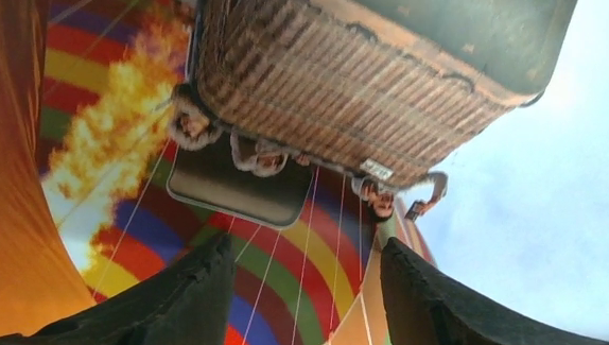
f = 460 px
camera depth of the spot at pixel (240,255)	15 cm.
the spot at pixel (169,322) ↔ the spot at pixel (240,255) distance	7 cm.
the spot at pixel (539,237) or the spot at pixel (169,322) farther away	The spot at pixel (539,237).
